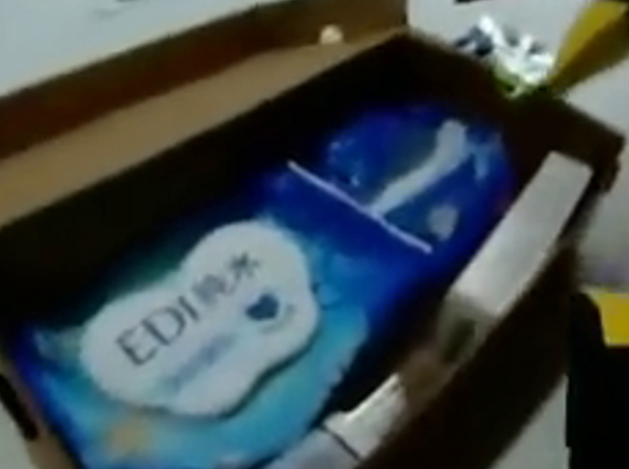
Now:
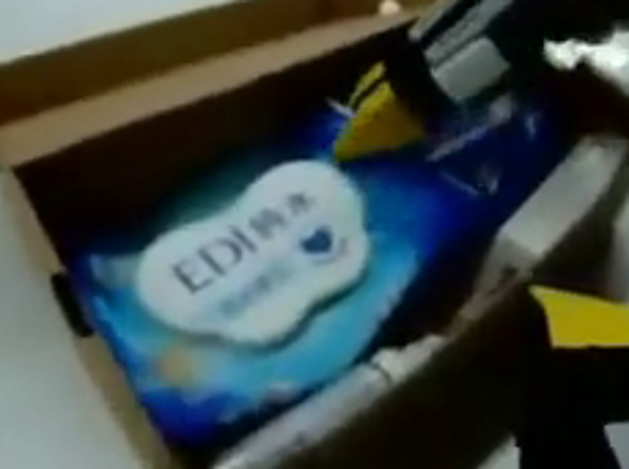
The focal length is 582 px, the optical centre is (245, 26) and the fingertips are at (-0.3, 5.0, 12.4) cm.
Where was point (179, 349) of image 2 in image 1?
[128, 423]
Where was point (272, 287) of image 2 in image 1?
[218, 356]
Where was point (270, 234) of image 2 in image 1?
[214, 301]
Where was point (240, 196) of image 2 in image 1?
[182, 262]
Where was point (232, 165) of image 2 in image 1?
[171, 230]
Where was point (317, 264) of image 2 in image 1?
[264, 331]
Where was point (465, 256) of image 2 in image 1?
[417, 313]
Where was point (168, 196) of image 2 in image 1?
[108, 265]
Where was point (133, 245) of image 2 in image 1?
[74, 318]
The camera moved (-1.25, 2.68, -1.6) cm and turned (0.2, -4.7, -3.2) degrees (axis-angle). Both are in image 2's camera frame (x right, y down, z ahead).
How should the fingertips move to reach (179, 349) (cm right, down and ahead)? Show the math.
Same point in image 1: (128, 423)
Lens distortion: too large to triangulate
Depth by eye ~ 20.3 cm
Right of the camera ~ -2.6 cm
Down from the camera ~ 12.7 cm
Offset = (right, down, depth) - fingertips = (-2.6, 12.7, 20.3) - (-0.3, 5.0, 12.4) = (-2.3, 7.7, 7.9) cm
Is that point where the fingertips would close? no
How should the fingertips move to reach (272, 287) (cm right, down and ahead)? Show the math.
Same point in image 1: (218, 356)
Lens distortion: too large to triangulate
Depth by eye ~ 22.7 cm
Right of the camera ~ 1.1 cm
Down from the camera ~ 10.9 cm
Offset = (right, down, depth) - fingertips = (1.1, 10.9, 22.7) - (-0.3, 5.0, 12.4) = (1.4, 5.9, 10.3) cm
Is that point where the fingertips would close? no
